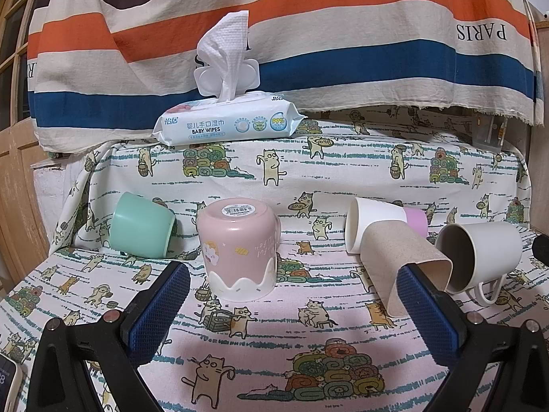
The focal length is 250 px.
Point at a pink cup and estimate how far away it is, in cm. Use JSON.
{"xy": [238, 231], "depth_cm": 22.2}
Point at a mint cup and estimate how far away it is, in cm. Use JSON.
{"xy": [140, 224], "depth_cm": 29.6}
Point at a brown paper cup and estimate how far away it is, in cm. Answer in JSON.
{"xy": [391, 245], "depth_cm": 23.6}
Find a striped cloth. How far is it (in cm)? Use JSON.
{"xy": [382, 14], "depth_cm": 31.5}
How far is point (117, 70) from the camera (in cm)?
28.7
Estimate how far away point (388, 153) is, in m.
0.361
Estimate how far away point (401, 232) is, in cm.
25.7
